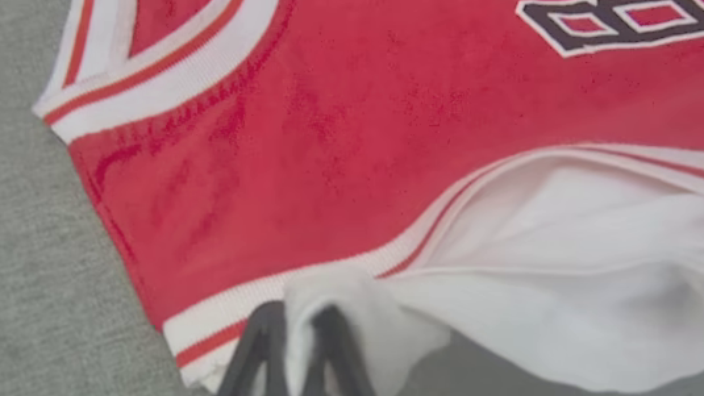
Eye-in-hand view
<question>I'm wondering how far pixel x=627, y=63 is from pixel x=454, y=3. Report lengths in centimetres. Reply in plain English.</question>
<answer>approx 6.0 cm</answer>
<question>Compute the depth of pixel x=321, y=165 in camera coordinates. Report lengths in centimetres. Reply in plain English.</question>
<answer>Close to 19.3 cm.</answer>
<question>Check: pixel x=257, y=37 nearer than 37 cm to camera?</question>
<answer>yes</answer>
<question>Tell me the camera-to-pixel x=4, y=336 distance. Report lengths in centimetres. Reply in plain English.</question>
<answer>16.4 cm, roughly.</answer>
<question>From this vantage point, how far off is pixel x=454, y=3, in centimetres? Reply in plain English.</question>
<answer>Close to 22.9 cm.</answer>
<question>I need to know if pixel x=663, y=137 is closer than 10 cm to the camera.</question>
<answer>no</answer>
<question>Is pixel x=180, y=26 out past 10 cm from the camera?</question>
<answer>yes</answer>
